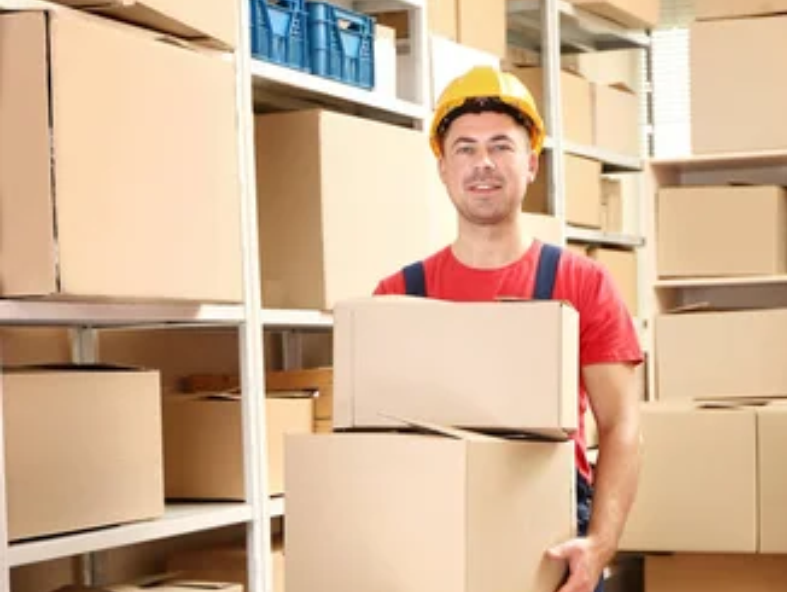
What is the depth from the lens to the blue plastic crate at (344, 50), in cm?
372.9
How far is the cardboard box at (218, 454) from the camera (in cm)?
343.8
